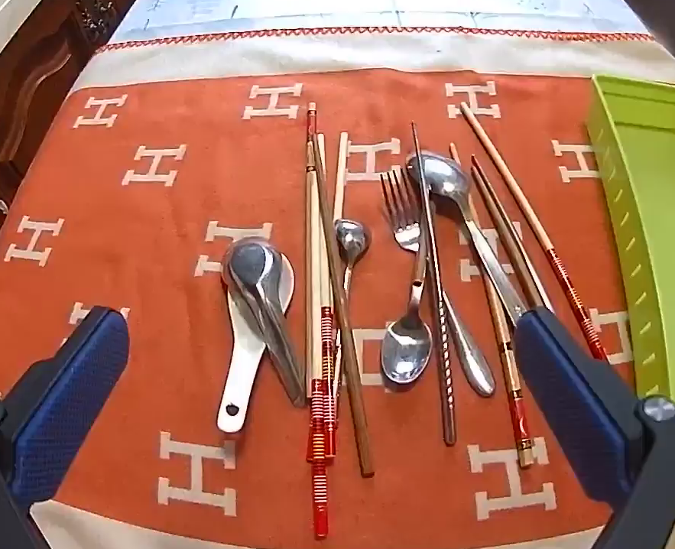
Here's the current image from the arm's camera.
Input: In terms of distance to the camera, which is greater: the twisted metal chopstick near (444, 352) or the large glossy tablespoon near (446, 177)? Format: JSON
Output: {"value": "large glossy tablespoon"}
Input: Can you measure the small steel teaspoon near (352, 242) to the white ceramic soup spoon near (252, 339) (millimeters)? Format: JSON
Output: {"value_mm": 91}
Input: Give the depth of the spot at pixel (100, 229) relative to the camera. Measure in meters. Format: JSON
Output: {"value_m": 0.330}
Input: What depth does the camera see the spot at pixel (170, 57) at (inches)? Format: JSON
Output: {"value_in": 16.8}
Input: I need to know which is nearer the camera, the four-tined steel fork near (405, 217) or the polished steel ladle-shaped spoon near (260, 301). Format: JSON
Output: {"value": "polished steel ladle-shaped spoon"}
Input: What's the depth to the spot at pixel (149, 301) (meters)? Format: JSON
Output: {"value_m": 0.301}
